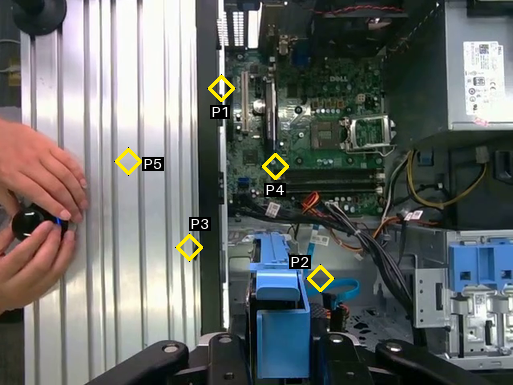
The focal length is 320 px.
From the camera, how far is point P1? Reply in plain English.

Maybe 12.2 inches.

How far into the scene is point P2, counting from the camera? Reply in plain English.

I'd estimate 18.9 inches.

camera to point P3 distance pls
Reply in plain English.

I'd say 18.6 inches.

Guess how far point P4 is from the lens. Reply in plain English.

18.2 inches.

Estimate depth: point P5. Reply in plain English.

I'd say 18.6 inches.

